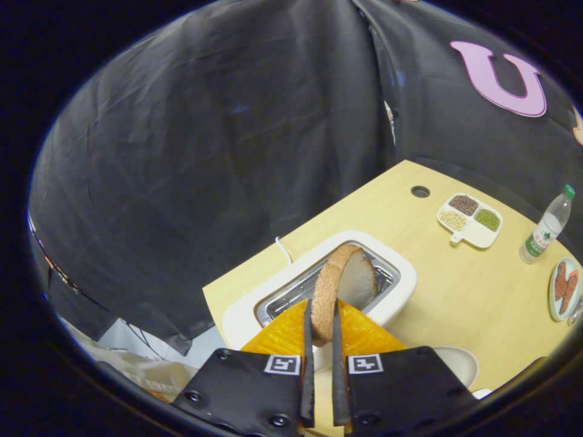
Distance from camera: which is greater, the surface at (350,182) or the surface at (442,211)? The surface at (350,182)
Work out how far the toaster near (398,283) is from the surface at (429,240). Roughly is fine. 256 millimeters
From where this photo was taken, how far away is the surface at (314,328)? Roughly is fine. 101 millimeters
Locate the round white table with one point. Round white table not visible
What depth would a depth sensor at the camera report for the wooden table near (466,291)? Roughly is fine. 219 millimeters
